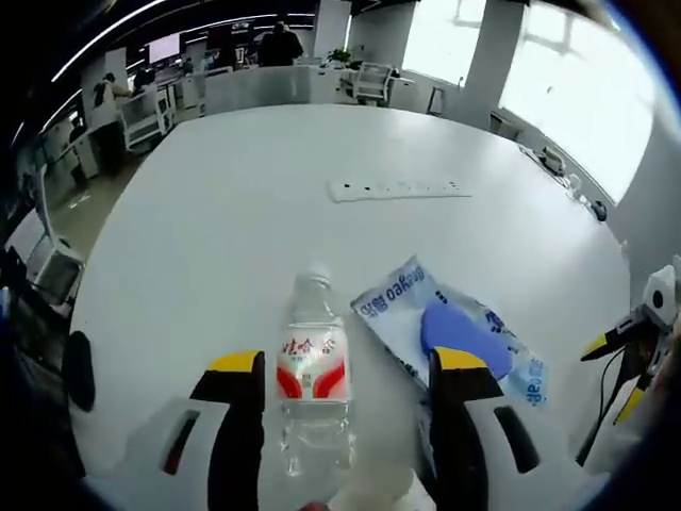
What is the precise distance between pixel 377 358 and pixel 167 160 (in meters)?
0.57

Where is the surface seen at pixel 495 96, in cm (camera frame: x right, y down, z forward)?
(177.0, -186.7, 174.4)

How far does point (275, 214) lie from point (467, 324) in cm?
26.8

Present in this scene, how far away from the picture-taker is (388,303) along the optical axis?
0.693 ft

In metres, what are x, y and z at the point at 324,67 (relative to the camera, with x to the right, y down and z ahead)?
(-0.304, -2.441, 2.210)

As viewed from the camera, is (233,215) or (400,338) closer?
(400,338)

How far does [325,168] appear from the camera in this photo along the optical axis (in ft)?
1.24

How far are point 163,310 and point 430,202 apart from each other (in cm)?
40.9

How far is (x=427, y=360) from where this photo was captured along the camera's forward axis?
0.556ft

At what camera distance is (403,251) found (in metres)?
0.28

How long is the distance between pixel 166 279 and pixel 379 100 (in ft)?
10.95

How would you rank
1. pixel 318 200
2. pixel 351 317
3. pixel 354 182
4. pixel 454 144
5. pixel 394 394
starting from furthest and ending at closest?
pixel 454 144 > pixel 354 182 > pixel 318 200 > pixel 351 317 > pixel 394 394

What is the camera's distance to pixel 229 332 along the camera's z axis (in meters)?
0.18

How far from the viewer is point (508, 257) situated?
0.986 feet

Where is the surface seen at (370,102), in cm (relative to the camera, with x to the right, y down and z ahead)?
(34.8, -219.4, 275.2)

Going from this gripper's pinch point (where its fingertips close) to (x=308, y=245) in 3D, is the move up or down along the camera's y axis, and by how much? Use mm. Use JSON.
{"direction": "up", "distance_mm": 59}

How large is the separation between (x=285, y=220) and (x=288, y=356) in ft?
0.62

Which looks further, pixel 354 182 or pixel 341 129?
pixel 341 129

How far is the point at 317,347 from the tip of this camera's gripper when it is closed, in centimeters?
2.2

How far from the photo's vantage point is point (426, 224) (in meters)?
0.32

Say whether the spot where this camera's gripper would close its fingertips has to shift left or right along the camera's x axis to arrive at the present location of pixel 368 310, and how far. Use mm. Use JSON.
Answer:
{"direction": "right", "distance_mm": 23}

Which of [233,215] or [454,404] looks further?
[233,215]

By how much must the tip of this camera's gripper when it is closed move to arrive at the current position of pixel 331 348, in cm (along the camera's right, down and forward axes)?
(-0.8, 1.1, 1.2)

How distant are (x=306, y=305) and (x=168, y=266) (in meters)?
0.20

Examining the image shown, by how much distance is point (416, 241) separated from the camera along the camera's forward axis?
29.0 cm

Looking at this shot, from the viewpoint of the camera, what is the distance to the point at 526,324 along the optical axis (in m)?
0.22

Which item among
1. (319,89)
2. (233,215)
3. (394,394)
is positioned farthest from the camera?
(319,89)
